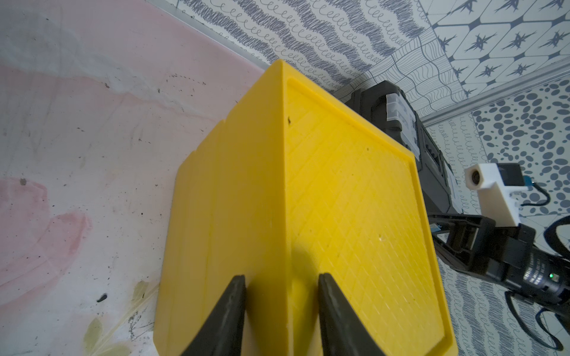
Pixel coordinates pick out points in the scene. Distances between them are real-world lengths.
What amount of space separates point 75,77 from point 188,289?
0.864 ft

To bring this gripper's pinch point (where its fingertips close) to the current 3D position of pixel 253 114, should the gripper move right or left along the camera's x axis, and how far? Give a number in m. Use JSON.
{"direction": "left", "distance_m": 0.018}

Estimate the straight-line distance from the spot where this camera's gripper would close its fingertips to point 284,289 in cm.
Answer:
2.2

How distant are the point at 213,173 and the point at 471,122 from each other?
0.82m

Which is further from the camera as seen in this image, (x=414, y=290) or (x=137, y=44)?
(x=137, y=44)

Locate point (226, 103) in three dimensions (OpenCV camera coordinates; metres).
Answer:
(-0.096, -0.115, 0.349)

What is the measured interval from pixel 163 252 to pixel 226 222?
0.17m

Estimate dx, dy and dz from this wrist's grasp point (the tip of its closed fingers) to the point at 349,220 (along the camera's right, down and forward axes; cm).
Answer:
(4.3, -2.3, 3.0)

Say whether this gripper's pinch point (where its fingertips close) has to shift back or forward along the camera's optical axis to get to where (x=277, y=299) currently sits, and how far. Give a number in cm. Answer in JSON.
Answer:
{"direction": "back", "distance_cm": 1.9}

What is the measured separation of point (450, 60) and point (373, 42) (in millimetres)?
207

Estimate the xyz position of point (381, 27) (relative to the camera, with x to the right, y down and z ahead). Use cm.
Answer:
(19.3, -26.4, 38.3)

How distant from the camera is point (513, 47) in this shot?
17.44 inches

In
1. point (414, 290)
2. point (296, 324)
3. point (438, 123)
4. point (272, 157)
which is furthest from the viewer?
point (438, 123)

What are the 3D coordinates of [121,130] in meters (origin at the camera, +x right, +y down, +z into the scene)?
(-0.196, -0.050, 0.244)

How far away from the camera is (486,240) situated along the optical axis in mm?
244

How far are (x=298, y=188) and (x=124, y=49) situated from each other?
1.066 feet

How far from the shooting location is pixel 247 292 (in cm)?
9.2

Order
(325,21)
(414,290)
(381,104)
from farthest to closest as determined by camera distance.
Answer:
(381,104) → (325,21) → (414,290)

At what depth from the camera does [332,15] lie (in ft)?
1.18

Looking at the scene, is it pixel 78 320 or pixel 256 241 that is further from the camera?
pixel 78 320

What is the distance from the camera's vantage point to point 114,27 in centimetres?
27.0

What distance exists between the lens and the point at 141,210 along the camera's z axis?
0.24m

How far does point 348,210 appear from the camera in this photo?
12.7 cm

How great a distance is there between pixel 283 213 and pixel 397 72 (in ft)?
1.80

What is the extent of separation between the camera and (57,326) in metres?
0.18

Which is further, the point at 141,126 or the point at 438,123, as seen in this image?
the point at 438,123

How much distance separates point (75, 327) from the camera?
185 mm
